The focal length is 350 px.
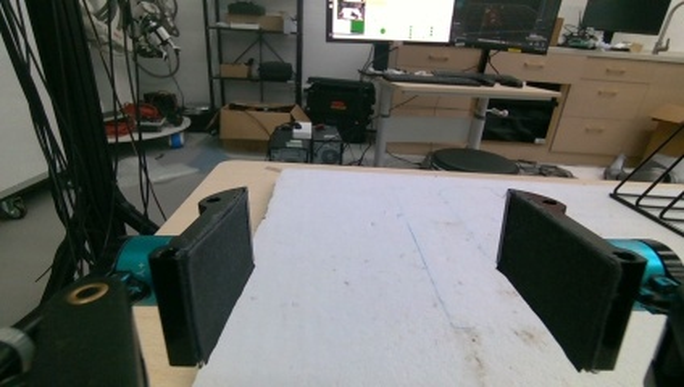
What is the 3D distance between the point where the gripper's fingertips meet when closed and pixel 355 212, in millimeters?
228

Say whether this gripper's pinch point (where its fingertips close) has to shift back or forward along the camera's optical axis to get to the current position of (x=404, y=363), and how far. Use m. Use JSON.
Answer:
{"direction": "forward", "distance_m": 0.069}

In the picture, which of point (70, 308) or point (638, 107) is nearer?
point (70, 308)

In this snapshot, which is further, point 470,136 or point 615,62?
point 615,62

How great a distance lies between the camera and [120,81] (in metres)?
2.41

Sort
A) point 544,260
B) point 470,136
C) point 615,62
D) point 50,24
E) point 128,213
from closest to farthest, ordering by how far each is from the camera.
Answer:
point 544,260 → point 50,24 → point 128,213 → point 470,136 → point 615,62

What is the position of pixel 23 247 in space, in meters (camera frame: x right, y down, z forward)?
(-1.342, 0.230, 1.462)

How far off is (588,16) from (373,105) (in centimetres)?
186.0

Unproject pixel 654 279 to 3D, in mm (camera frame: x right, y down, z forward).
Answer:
(63, 18, 70)

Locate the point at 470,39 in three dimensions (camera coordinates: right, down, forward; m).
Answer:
(0.666, -0.801, 1.816)

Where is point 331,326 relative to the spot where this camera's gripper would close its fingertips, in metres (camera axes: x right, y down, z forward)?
(-0.016, 0.070, 0.090)

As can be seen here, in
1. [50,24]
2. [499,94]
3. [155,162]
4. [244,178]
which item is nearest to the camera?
[244,178]

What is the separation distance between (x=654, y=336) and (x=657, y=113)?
3.34 metres

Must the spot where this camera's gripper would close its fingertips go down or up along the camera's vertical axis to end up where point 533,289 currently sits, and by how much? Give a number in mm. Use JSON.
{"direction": "down", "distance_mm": 18}

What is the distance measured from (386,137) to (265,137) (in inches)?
37.83

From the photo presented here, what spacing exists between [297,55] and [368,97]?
0.78 m

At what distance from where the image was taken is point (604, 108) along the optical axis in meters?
2.64

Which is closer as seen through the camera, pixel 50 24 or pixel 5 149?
pixel 50 24

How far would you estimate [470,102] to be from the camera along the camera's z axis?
230.2cm

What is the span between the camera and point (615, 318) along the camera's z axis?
2.64 inches

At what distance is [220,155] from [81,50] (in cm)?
155.7

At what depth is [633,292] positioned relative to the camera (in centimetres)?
6.5

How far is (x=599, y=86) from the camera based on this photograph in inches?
101.53

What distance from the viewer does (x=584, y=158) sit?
2799 mm

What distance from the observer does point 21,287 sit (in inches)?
49.06

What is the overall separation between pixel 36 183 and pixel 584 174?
3521mm

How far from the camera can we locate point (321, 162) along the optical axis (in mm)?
1765
